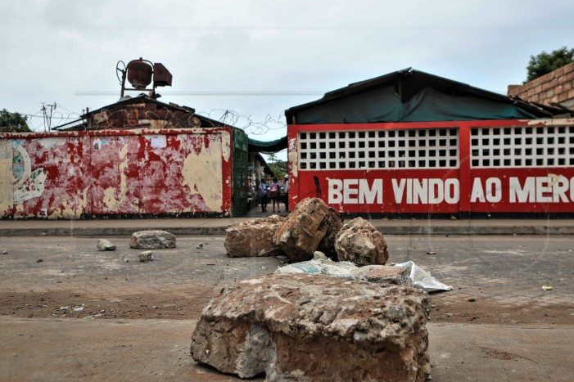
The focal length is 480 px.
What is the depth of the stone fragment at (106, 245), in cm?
759.4
